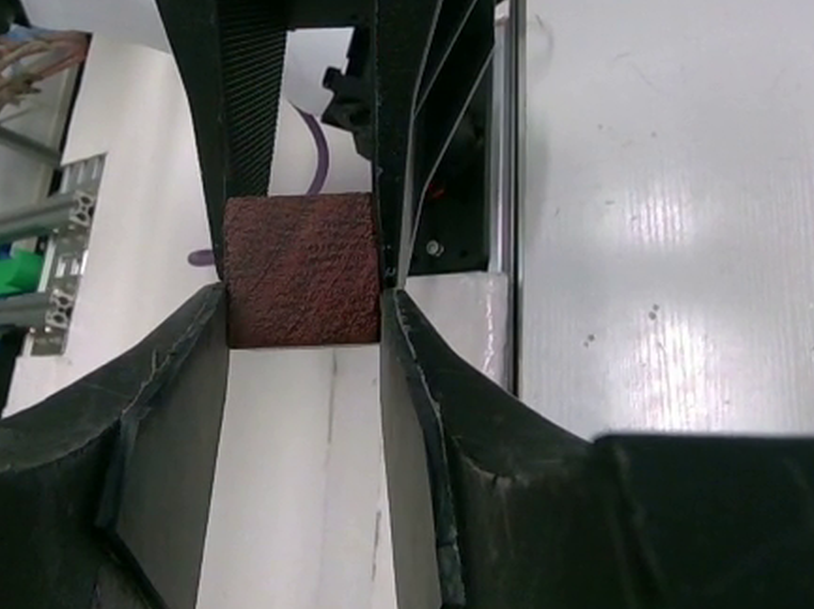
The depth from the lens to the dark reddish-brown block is 14.6cm.
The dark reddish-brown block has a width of 3.0cm.
